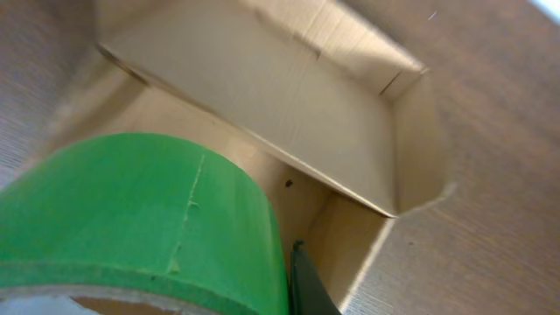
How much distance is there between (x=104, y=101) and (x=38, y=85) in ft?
0.17

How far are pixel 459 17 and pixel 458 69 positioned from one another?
5.1 centimetres

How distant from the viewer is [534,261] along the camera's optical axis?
315 mm

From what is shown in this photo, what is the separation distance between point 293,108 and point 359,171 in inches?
2.39

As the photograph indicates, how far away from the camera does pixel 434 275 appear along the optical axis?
29.5cm

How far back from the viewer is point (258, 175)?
257 mm

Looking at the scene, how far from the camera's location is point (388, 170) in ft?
0.67

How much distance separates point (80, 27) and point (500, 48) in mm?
397

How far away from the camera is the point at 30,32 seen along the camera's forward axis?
0.22m

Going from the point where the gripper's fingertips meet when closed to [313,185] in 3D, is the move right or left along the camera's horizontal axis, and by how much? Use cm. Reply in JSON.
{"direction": "right", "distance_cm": 3.4}

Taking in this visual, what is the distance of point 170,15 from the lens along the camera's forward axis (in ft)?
0.61

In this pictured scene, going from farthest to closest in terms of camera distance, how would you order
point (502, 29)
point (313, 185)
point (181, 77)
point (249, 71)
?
point (502, 29) → point (313, 185) → point (249, 71) → point (181, 77)

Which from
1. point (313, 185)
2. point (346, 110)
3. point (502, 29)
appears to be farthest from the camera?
point (502, 29)

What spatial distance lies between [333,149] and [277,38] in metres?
0.11

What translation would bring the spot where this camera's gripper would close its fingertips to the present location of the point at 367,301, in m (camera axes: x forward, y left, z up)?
(0.189, -0.091, -0.111)

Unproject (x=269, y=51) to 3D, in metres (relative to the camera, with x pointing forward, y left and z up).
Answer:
(0.216, 0.006, 0.080)

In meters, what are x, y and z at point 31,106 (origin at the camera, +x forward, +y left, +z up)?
(0.225, 0.196, 0.040)

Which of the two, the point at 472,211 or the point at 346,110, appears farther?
the point at 472,211

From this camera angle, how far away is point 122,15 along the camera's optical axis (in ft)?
0.76

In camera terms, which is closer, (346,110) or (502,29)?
(346,110)

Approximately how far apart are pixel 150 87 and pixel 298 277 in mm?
219

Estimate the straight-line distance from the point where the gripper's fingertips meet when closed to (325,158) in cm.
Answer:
9.7

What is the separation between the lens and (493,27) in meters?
0.29

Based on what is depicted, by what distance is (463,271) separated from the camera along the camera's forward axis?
0.985 feet

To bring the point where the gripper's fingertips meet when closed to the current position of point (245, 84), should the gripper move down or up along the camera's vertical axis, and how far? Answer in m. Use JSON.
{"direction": "up", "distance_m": 0.081}

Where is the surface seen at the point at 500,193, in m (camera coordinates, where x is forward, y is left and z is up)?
(0.302, -0.239, -0.040)
